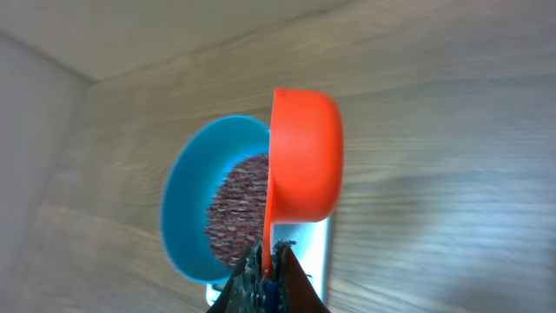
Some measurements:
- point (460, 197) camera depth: 10.1 in
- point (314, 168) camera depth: 4.2 in
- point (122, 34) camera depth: 23.4 in
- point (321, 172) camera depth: 4.2 in
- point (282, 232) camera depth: 12.3 in
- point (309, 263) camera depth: 11.4 in
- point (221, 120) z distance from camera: 12.6 in
